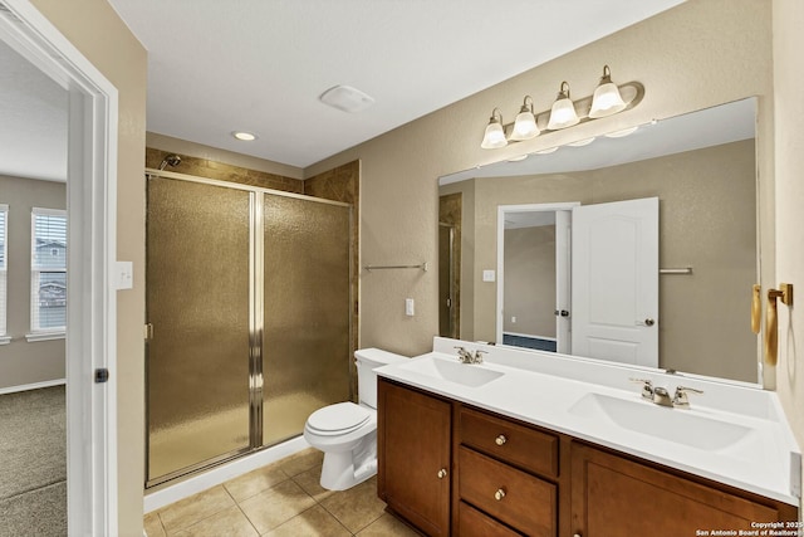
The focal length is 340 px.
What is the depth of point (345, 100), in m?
2.06
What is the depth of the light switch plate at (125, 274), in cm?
140.1
